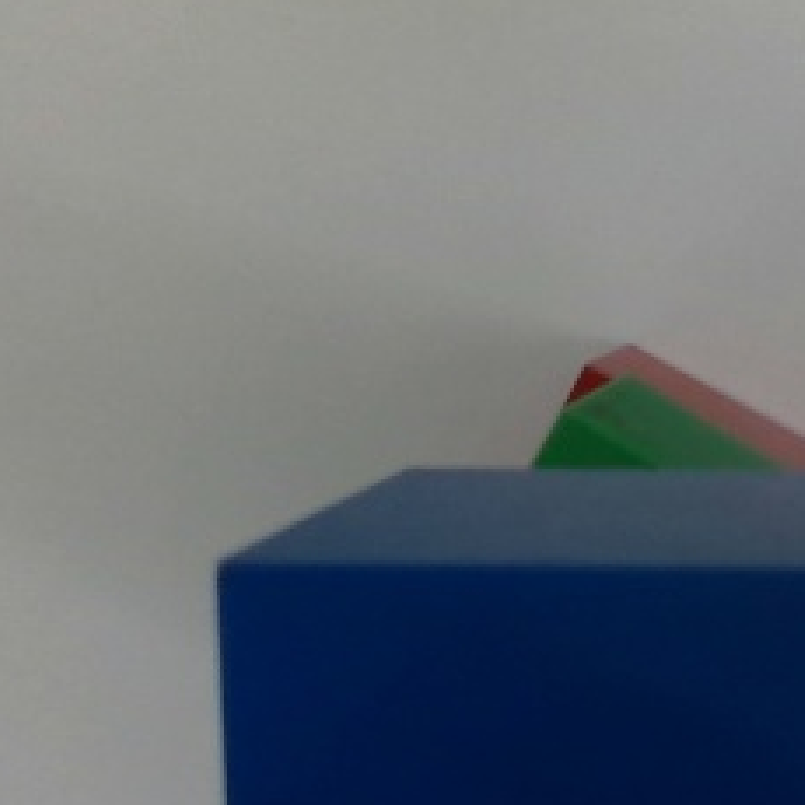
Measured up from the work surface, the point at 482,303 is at 0.0 inches.
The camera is 10.5 inches above the work surface.
